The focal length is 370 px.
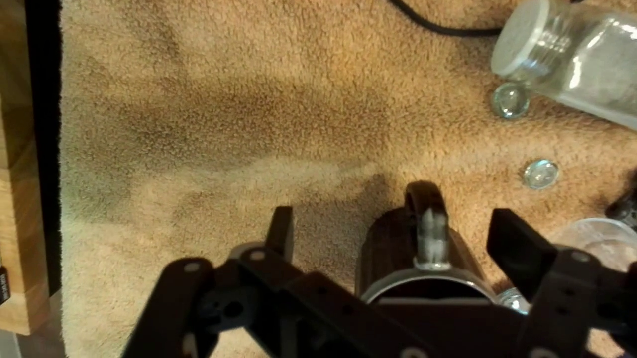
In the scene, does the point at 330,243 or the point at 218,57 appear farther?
the point at 330,243

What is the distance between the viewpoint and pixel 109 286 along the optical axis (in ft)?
0.96

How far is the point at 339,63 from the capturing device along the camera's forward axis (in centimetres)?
20.4

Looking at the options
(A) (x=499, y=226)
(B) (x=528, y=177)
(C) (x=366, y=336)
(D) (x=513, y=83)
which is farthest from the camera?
(B) (x=528, y=177)

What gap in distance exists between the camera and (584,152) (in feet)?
0.69

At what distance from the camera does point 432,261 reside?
0.17m

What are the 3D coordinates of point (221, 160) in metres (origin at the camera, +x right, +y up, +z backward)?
(-0.064, 0.013, -0.234)

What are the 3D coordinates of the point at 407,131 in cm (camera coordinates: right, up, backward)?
(4.9, 2.8, -21.0)

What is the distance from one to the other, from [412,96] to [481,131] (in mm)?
43

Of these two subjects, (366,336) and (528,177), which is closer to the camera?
(366,336)

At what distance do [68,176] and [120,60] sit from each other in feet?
0.33

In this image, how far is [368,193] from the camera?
23.5 cm

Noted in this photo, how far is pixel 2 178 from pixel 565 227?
1.438ft

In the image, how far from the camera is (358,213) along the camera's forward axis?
24.1 centimetres

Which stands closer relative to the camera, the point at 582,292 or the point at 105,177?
the point at 582,292

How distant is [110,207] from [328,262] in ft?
0.53

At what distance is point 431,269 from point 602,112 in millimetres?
109

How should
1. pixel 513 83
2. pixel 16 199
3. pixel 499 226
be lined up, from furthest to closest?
1. pixel 16 199
2. pixel 513 83
3. pixel 499 226

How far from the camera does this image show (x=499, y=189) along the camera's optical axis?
226mm

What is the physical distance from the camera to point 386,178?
0.23 metres

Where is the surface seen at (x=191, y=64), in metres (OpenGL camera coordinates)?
(-0.077, 0.068, -0.215)

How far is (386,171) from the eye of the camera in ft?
0.75

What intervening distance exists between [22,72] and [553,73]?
38.0 cm
